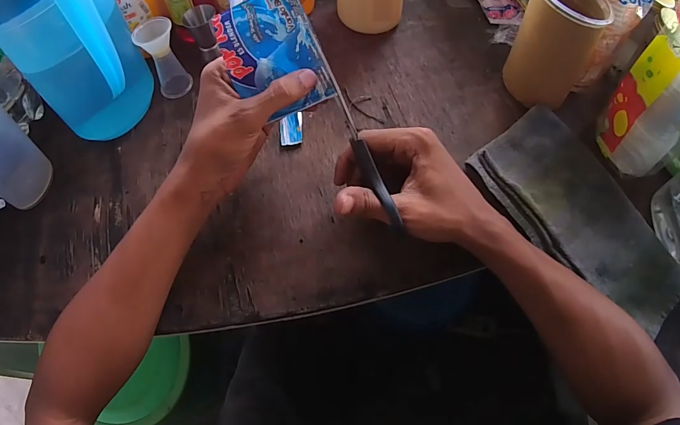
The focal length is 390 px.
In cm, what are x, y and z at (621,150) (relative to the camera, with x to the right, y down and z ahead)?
(30.9, -5.4, 33.8)

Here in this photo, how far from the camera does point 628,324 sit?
23.3 centimetres

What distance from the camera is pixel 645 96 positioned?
0.281 meters

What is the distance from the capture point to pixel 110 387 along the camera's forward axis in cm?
25.7

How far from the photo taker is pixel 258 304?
310mm

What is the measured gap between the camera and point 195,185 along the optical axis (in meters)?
0.273

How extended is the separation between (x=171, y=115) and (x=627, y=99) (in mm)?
491

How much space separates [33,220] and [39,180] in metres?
0.048

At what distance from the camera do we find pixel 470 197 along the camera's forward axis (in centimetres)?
28.5

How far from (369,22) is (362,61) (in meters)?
0.047

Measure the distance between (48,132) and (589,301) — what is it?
59.0 centimetres

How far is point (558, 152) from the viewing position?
351mm

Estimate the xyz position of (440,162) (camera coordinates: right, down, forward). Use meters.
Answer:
(0.075, -0.035, 0.284)

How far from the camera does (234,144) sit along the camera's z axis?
0.863 ft

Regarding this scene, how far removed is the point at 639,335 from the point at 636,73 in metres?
0.248

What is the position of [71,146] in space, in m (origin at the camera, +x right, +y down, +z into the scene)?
(-0.310, -0.069, 0.371)

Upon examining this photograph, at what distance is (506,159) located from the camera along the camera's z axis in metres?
0.355

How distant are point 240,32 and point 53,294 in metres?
0.306
